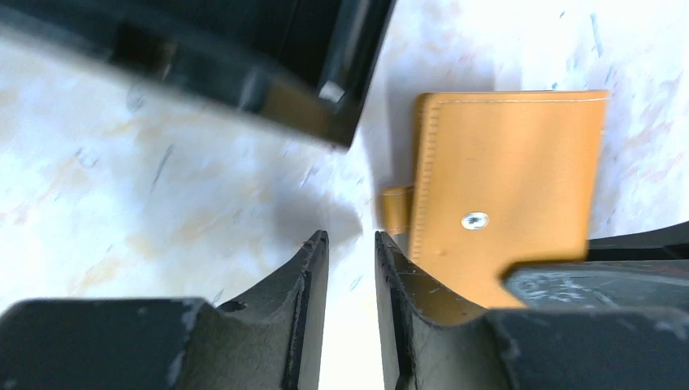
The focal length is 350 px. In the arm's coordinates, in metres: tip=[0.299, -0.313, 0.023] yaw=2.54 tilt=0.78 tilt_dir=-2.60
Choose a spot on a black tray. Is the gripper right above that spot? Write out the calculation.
Black tray: pixel (342, 106)
Spot straight below the gripper: (342, 235)
Gap right in the image: about -0.014 m
Gap up in the image: about 0.052 m
Image right, in the arm's axes = (cos(yaw), sin(yaw)) = (cos(2.54), sin(2.54)) = (-0.824, 0.566)
Image up, in the arm's axes = (-sin(yaw), cos(yaw)) = (-0.566, -0.824)
Move = gap right * image right + gap up * image up = -0.014 * (-0.824, 0.566) + 0.052 * (-0.566, -0.824) = (-0.018, -0.051) m
Target = tip + move = (0.299, -0.313) + (-0.018, -0.051) = (0.281, -0.364) m
Length of the move = sqrt((-0.018)^2 + (-0.051)^2) = 0.054 m
Lined up (within 0.02 m)? 0.054 >= 0.02, so no
